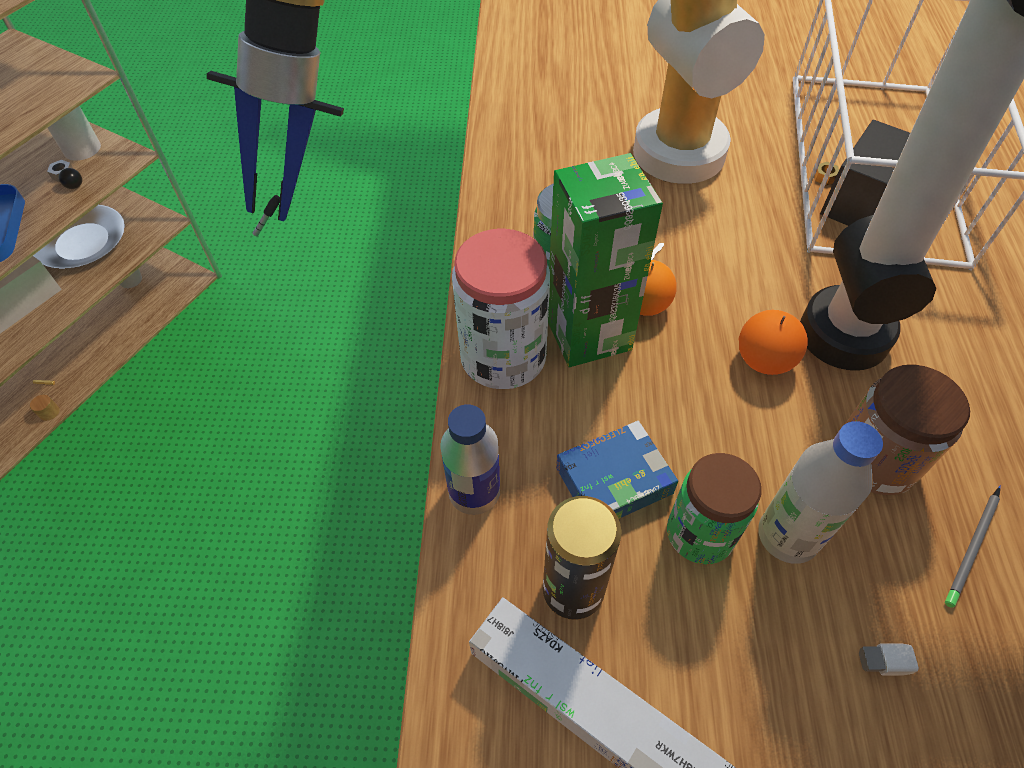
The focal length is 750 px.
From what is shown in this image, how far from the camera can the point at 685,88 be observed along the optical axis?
0.851 metres

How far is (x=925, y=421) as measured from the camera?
61.2 centimetres

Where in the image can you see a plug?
(889, 659)

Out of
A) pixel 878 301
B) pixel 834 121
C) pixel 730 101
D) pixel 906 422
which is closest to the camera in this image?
pixel 906 422

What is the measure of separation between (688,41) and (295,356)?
1.159 metres

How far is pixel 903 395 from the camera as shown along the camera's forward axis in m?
0.626

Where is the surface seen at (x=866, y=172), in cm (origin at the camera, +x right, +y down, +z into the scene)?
(39.5, -23.6, 83.4)

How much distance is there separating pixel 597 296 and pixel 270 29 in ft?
1.203

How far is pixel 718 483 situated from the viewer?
589 mm

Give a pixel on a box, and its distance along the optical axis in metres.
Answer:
[600,256], 0.649 metres

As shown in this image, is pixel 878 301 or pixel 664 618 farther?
pixel 878 301

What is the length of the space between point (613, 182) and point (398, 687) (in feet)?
3.254

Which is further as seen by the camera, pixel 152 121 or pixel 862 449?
pixel 152 121

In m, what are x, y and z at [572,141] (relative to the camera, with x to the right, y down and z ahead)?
(0.079, -0.318, 0.981)

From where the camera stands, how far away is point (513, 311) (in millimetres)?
656

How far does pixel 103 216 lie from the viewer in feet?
5.444

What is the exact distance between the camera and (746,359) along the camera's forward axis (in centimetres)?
75.1

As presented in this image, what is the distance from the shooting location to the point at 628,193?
0.626 metres

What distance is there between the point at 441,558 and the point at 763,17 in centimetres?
97.1
